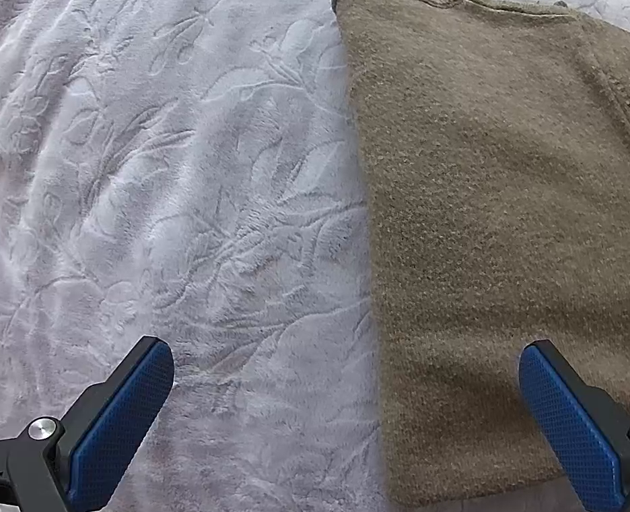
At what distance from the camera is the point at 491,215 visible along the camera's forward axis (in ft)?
0.607

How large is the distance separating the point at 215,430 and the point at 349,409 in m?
0.071

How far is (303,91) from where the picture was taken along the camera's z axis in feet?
0.733

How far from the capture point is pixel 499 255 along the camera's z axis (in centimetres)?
18.2

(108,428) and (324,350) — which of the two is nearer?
(108,428)

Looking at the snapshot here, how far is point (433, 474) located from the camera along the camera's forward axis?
6.76 inches

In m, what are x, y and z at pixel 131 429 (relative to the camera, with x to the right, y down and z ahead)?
(-0.045, 0.043, 0.088)

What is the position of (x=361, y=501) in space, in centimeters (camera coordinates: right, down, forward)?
(2.2, 13.0, 19.1)

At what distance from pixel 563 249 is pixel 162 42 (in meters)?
0.259

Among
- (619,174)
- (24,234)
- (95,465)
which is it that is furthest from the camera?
(24,234)

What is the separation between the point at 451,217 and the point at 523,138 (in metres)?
0.061

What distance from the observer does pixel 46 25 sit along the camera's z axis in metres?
0.226

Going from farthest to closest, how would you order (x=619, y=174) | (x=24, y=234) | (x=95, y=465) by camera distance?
1. (x=24, y=234)
2. (x=619, y=174)
3. (x=95, y=465)

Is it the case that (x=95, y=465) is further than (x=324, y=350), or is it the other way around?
(x=324, y=350)

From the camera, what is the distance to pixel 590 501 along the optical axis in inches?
2.46

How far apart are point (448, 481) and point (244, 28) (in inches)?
10.75

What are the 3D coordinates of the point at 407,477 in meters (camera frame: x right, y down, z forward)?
(0.042, 0.107, 0.175)

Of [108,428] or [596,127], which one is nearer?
[108,428]

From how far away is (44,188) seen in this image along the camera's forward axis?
21.8cm

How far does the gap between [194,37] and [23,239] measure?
16.7 cm

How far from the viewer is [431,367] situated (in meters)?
0.178

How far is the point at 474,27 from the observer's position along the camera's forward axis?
20.6 cm

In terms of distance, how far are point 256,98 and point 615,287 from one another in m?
0.223
